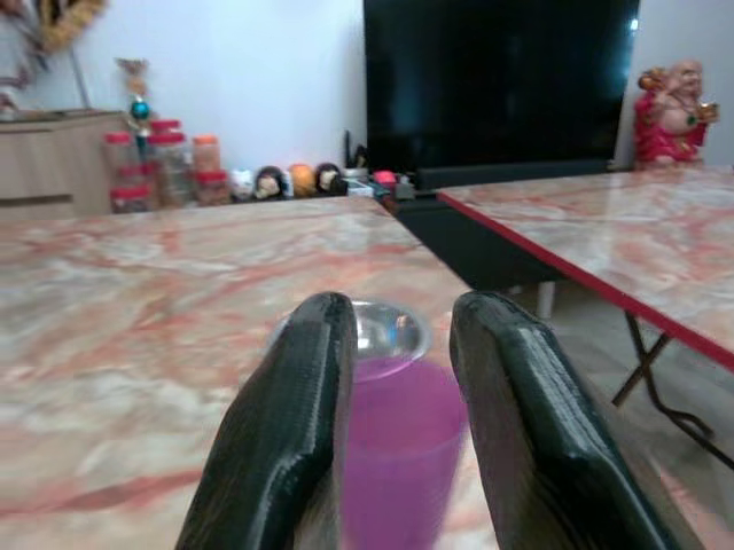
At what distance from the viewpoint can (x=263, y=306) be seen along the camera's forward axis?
0.50 meters

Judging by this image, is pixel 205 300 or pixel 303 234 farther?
pixel 303 234

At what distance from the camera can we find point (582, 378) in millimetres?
66

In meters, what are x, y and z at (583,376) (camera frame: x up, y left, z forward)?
(-0.015, -0.031, 0.067)

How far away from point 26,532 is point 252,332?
0.22 meters

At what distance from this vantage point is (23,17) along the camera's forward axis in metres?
1.28

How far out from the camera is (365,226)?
782mm

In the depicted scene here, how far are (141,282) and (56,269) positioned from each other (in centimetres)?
15.7

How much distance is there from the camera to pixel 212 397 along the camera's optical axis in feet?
1.16

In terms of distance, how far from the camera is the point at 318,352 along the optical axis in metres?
0.07

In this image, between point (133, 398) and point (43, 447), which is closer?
point (43, 447)

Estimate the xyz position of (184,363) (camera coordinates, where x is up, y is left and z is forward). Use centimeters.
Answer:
(-7.8, 16.3, 39.9)

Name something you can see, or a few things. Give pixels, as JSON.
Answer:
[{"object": "purple cup", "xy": [396, 458]}]

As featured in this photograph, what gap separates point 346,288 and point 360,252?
12.5cm

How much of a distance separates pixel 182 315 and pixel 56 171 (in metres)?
0.86

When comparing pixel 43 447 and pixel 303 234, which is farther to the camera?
pixel 303 234

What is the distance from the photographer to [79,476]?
286 mm

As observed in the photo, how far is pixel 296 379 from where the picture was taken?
0.07 metres
